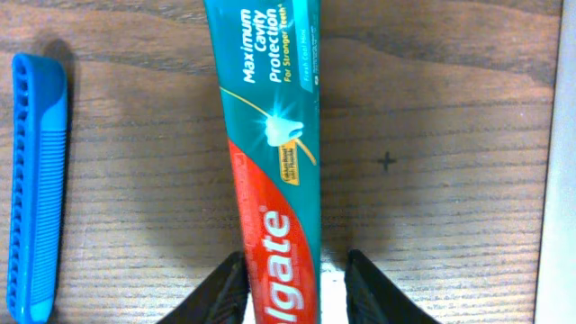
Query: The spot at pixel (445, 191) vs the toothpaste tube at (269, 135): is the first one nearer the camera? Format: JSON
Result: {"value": false}
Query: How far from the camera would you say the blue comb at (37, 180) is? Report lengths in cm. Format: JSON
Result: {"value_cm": 8.4}
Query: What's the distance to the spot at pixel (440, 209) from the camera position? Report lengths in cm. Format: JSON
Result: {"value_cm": 9.5}
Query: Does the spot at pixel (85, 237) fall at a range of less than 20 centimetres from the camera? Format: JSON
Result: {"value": true}
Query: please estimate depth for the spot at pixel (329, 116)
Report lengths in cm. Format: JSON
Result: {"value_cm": 9.0}
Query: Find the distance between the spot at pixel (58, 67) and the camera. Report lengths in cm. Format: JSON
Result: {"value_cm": 8.2}
